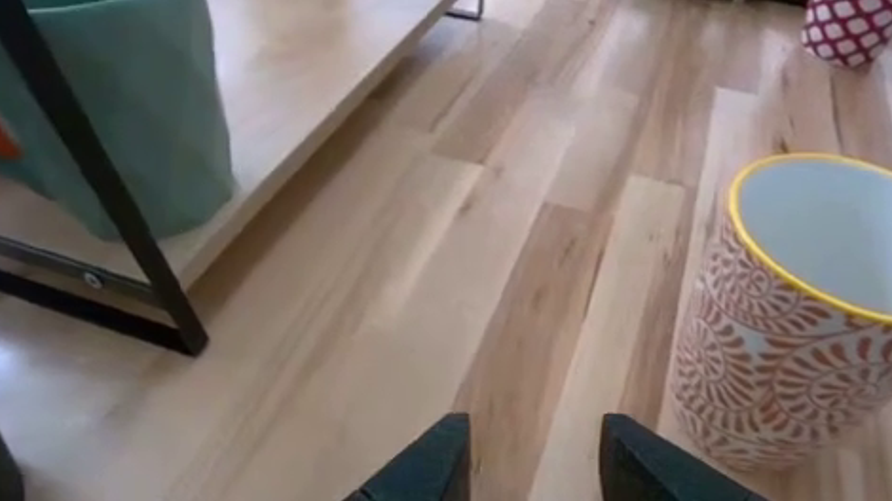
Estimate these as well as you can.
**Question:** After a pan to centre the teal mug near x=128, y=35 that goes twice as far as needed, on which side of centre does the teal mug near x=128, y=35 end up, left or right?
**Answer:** Right

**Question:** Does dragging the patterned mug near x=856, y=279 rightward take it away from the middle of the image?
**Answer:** Yes

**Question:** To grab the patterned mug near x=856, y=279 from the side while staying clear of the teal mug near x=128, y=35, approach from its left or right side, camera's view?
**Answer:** Right

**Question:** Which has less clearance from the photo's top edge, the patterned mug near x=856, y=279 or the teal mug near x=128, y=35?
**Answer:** The teal mug

